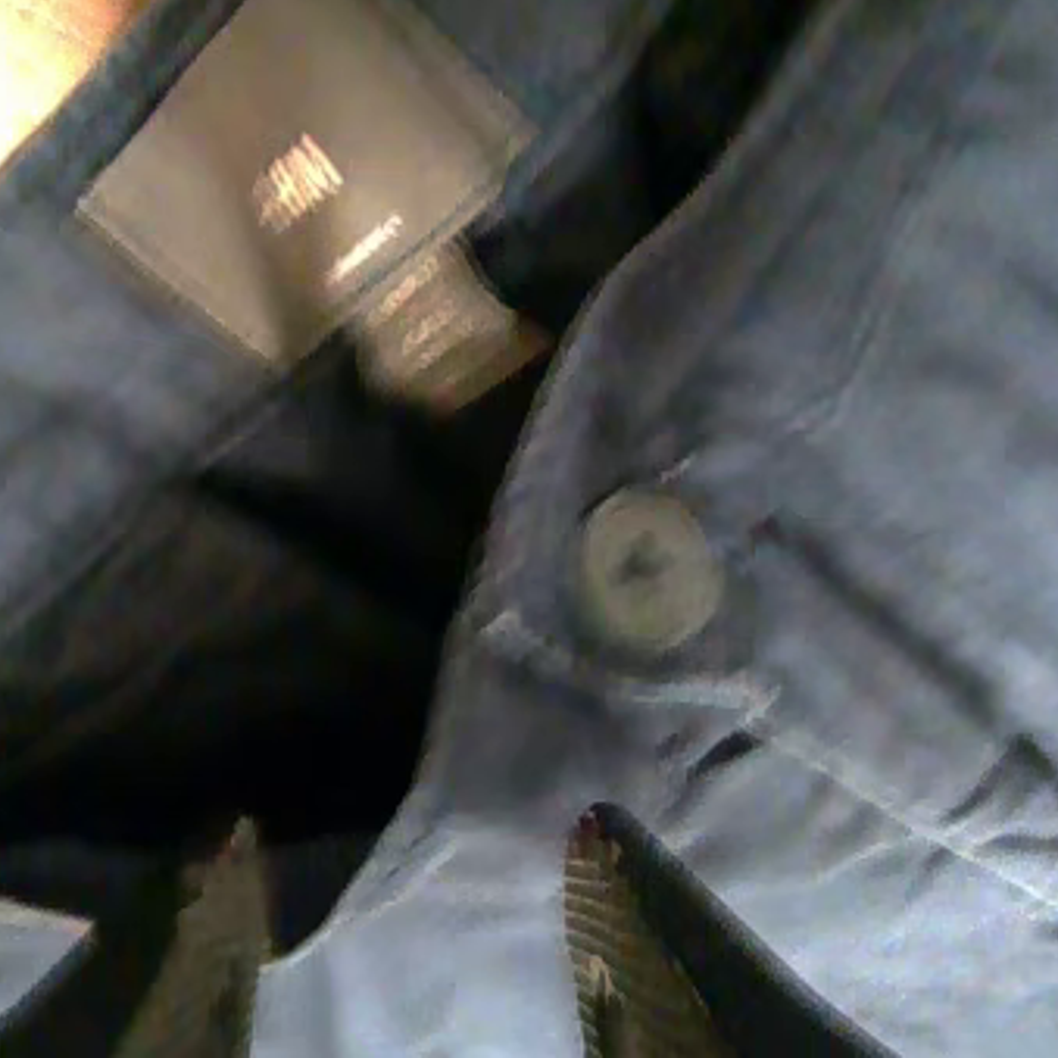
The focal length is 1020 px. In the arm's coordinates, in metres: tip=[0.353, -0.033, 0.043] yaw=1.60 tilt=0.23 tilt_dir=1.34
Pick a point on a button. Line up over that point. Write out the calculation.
Button: pixel (650, 578)
Spot straight below the gripper: (331, 590)
Gap right in the picture ≈ 0.045 m
Gap up in the picture ≈ -0.002 m
Picture right, in the arm's axes = (cos(yaw), sin(yaw)) = (cos(1.60), sin(1.60)) = (-0.029, 1.000)
Picture up, in the arm's axes = (-sin(yaw), cos(yaw)) = (-1.000, -0.029)
Move = gap right * picture right + gap up * picture up = 0.045 * (-0.029, 1.000) + (-0.002) * (-1.000, -0.029) = (0.001, 0.045) m
New position = tip + move = (0.353, -0.033) + (0.001, 0.045) = (0.354, 0.012) m
Distance to move = sqrt(0.001^2 + 0.045^2) = 0.045 m
Already lined up (within 0.02 m)? 0.045 >= 0.02, so no
